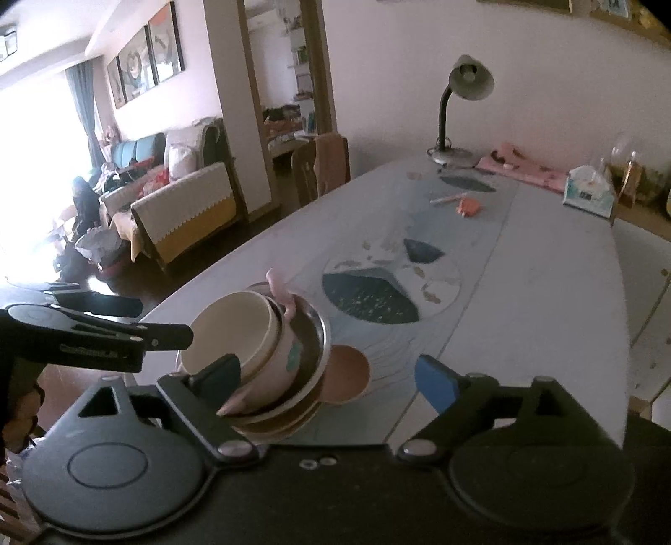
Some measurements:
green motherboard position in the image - Not in frame
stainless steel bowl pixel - 315,348
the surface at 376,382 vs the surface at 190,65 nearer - The surface at 376,382
